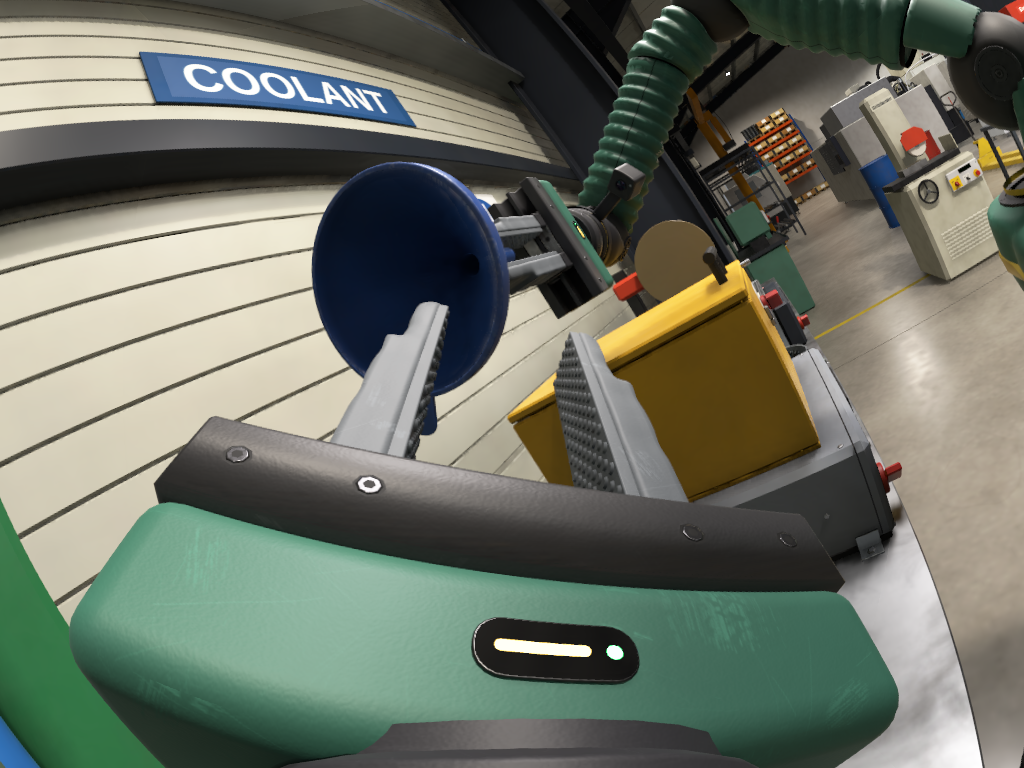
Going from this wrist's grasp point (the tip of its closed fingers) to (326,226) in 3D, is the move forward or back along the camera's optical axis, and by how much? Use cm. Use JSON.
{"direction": "forward", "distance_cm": 5.1}

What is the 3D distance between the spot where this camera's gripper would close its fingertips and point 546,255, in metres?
0.188

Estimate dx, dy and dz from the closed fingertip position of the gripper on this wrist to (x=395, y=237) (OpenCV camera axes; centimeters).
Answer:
(-6.1, -6.7, 7.5)

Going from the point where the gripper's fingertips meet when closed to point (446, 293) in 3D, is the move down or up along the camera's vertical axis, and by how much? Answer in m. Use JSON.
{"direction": "up", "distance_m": 0.039}

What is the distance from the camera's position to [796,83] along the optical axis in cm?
1752.6

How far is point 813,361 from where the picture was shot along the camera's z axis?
2.205ft

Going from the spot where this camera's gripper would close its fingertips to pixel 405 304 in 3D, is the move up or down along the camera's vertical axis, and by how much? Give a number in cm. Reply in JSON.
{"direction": "up", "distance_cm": 3.1}

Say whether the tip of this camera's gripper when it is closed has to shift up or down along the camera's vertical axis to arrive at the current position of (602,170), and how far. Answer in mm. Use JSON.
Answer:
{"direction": "up", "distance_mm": 208}

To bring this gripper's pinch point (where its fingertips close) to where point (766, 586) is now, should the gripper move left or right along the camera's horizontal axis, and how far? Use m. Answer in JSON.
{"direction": "right", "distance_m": 0.043}

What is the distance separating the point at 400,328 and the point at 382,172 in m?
0.089

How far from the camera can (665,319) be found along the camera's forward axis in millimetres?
571

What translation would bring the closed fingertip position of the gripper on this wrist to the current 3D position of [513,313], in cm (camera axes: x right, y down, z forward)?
(0.8, -22.5, 148.1)

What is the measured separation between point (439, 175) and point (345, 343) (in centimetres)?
10.9

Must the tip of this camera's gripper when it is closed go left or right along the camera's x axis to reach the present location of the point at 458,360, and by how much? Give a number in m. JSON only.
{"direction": "left", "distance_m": 0.023}

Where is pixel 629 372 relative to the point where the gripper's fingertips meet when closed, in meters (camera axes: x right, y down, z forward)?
(0.130, 0.001, 0.339)

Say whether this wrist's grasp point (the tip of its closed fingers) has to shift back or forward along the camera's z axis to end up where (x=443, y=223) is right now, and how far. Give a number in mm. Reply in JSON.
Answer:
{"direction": "forward", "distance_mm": 70}

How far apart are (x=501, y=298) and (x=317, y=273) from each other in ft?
0.364

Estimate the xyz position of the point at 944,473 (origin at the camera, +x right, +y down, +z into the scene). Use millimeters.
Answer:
(1651, 342, 1362)

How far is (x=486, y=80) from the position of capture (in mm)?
2658

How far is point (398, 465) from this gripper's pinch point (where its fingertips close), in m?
0.116
